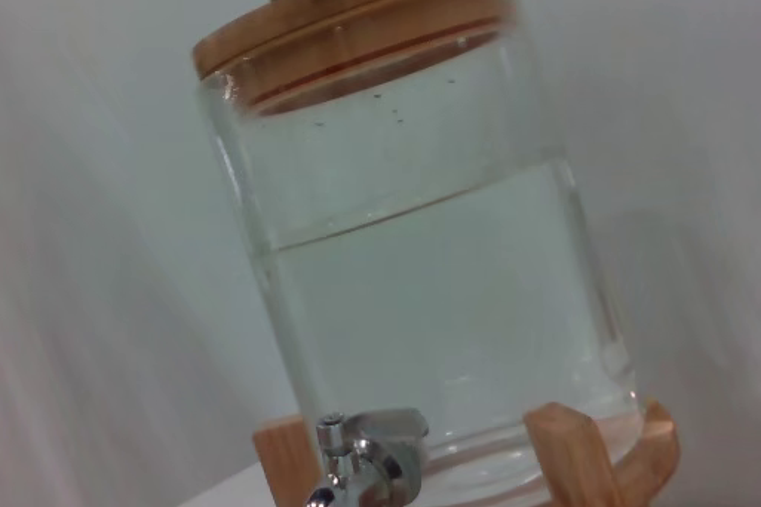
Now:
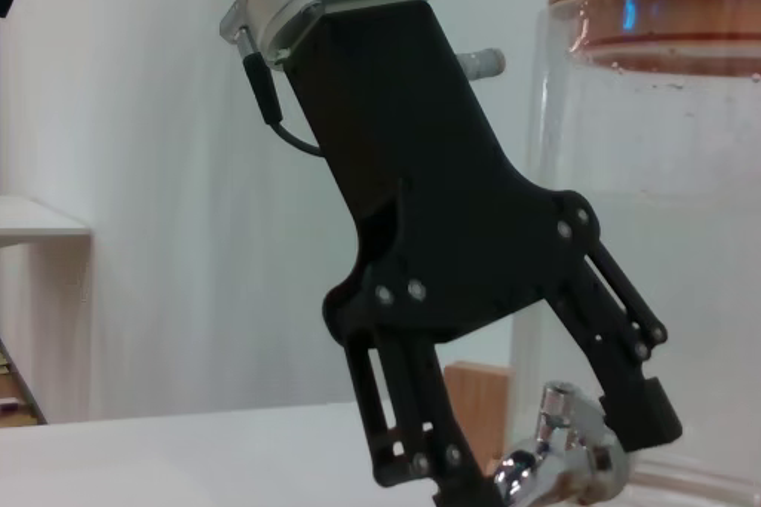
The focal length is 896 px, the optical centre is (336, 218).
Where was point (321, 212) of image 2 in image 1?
[137, 309]
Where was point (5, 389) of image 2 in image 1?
out of view
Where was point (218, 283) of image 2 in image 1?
[71, 413]
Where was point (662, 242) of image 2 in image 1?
[367, 256]
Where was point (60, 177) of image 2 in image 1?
out of view
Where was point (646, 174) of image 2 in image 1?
[330, 203]
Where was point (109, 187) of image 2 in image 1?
out of view
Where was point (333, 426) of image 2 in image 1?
out of view
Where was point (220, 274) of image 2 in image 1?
[69, 404]
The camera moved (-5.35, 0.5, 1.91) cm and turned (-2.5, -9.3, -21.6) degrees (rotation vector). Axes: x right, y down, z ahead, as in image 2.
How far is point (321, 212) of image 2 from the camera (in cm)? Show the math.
In image 1: (137, 309)
Lens distortion: small
With the camera's turn undone = (137, 309) rotated by (2.5, 9.3, 21.6) degrees = (271, 218)
Shift in x = 271 - 321 = -50 px
Pixels from centre = 271 - 336 = -65 px
Depth = (focal length · move right - pixels from centre · move ahead) / shift = (896 · (-5.35) - (-65) · 1.91) / (-50) = (-4793.6 - (-124.15)) / (-50) = -4669.45 / (-50) = 93.4 cm
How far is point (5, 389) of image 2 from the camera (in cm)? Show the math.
In image 1: out of view, so can't triangulate
Depth by eye ≈ 236.7 cm
